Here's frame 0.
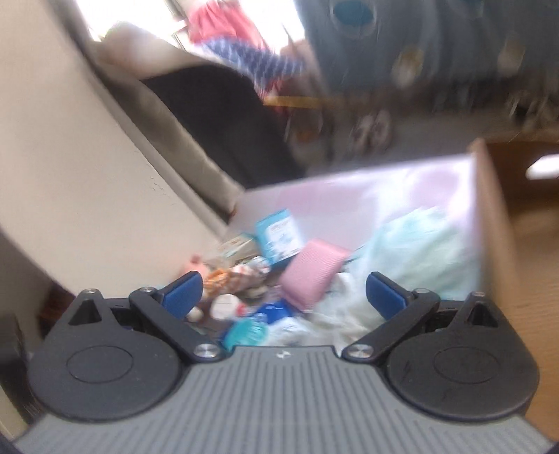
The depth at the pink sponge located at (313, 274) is 39.5cm.
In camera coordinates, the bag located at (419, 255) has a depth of 23.0cm.
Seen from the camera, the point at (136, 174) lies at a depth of 42.0cm.
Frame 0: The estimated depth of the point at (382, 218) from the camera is 39.8cm.
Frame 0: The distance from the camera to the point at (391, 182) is 43.3cm.
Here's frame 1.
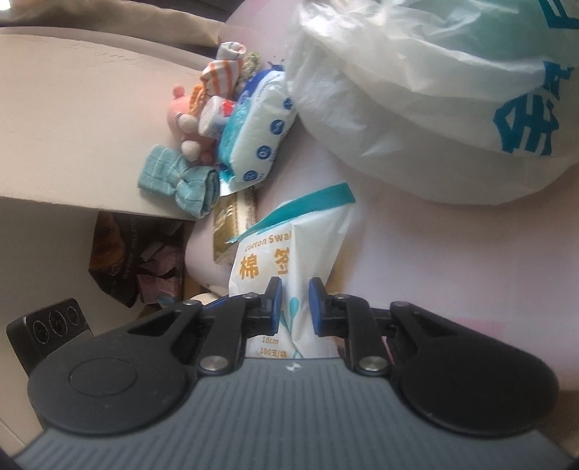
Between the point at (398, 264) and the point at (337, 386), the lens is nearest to the point at (337, 386).
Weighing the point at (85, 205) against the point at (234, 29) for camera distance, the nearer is the point at (85, 205).
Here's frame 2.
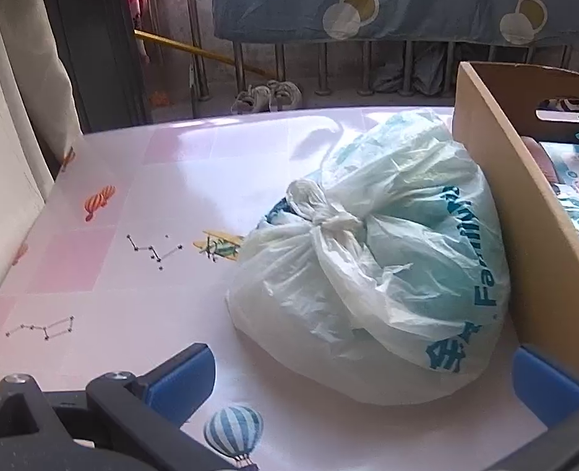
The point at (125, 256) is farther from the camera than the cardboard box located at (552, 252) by 19.7cm.
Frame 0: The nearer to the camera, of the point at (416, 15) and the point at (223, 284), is the point at (223, 284).
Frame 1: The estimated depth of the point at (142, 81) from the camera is 41.0cm.
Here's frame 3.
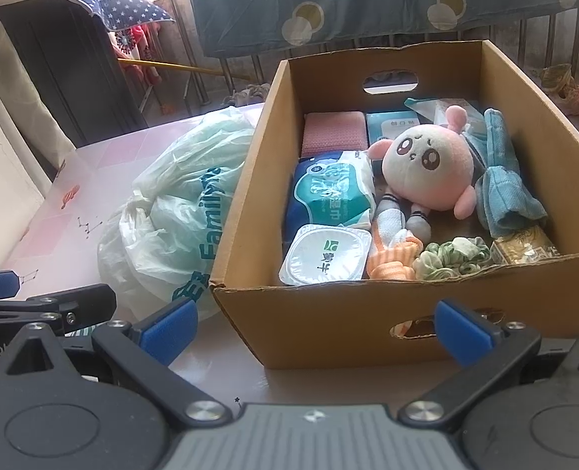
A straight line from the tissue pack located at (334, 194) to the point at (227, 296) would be 17.4cm long.
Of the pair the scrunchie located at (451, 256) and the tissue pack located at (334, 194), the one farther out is the tissue pack.
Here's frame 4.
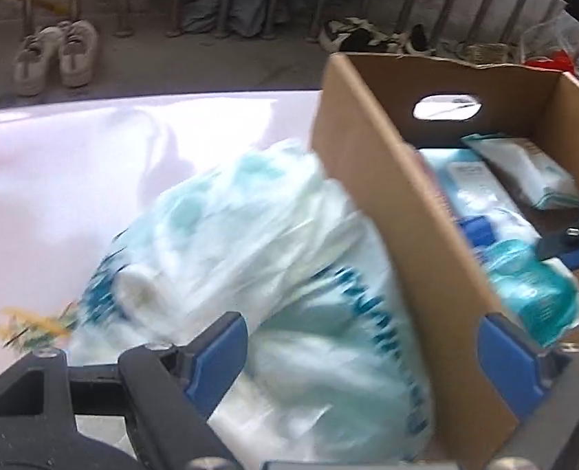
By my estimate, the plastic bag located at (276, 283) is 25.7cm from the camera.
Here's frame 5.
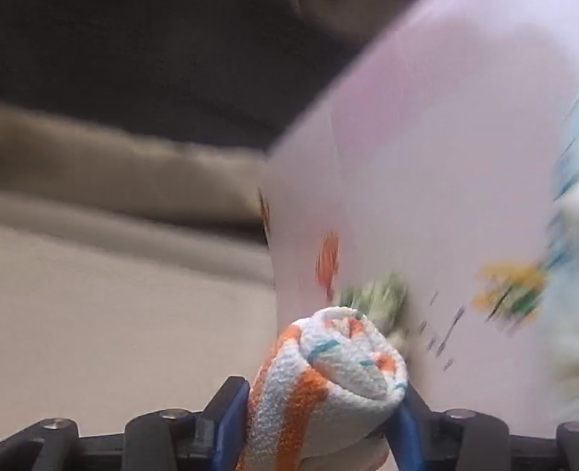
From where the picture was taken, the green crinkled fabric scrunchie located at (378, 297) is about 38.3cm away.
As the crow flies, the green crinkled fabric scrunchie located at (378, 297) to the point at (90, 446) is 31.2cm.
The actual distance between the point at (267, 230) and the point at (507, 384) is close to 33.4cm.
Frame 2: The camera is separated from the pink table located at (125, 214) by 51.3cm.
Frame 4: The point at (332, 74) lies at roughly 39.7cm from the camera.
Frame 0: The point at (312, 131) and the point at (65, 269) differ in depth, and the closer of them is the point at (65, 269).
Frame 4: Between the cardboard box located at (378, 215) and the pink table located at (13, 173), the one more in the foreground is the cardboard box.
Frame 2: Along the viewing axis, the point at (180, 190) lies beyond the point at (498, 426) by 25.4cm.
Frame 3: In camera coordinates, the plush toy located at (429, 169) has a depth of 33.6cm.
